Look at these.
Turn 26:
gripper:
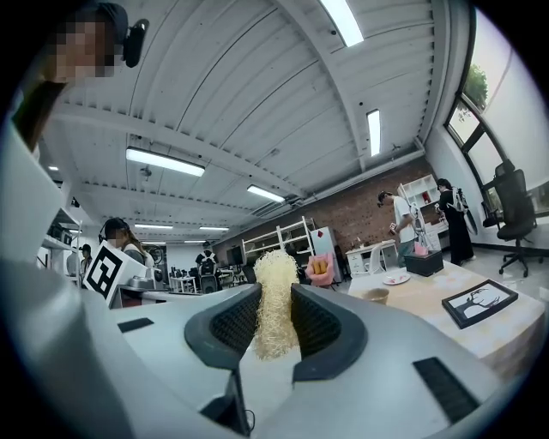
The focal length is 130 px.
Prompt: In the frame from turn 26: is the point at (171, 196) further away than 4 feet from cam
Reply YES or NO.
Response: YES.

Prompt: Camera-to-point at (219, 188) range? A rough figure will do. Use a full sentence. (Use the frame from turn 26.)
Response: Measured from the camera, the point at (219, 188) is 10 feet away.

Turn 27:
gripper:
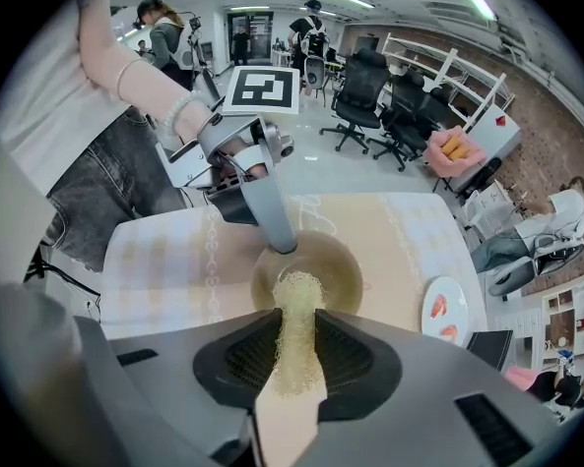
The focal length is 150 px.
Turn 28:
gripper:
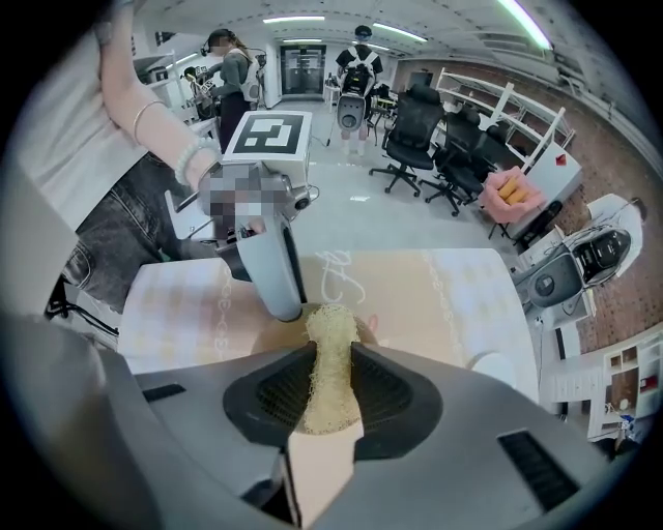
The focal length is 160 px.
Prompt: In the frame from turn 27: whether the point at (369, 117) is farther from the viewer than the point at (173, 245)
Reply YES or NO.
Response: YES.

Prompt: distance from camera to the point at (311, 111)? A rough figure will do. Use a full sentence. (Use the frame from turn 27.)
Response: The point at (311, 111) lies at roughly 7 feet from the camera.

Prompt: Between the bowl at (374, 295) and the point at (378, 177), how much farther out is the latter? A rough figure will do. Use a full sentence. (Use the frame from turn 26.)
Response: The point at (378, 177) sits deeper in the scene than the bowl at (374, 295), by 9 feet.

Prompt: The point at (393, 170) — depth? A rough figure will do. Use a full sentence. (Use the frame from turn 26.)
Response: The point at (393, 170) lies at roughly 9 feet from the camera.

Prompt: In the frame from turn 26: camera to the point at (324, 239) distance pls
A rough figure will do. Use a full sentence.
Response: The distance from the camera to the point at (324, 239) is 11 feet.

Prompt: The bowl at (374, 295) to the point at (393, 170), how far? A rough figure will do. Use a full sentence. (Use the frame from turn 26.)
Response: The real-world distance between the bowl at (374, 295) and the point at (393, 170) is approximately 13 feet.

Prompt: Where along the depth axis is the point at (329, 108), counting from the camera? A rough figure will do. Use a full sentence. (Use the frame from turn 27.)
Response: The depth of the point at (329, 108) is 7 feet.

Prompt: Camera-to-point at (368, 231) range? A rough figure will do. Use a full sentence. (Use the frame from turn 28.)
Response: The distance from the camera to the point at (368, 231) is 5 feet.

